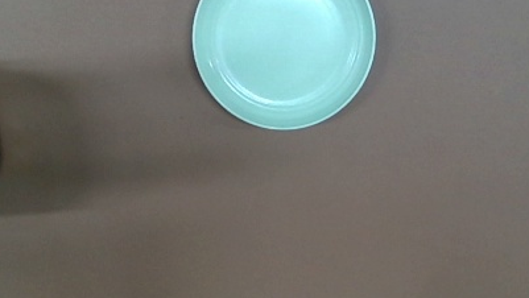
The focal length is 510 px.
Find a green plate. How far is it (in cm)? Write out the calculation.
Pixel: (282, 20)
Opposite edges: (193, 36), (375, 36)
Apparent span = 375 − 193 = 182 px
True span ≈ 19.8 cm
Depth = focal length × true span ÷ apparent span = 510 × 19.8 ÷ 182 = 55.5 cm
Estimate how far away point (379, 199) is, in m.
0.64
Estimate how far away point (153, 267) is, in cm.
66.0
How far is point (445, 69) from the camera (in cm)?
58.6
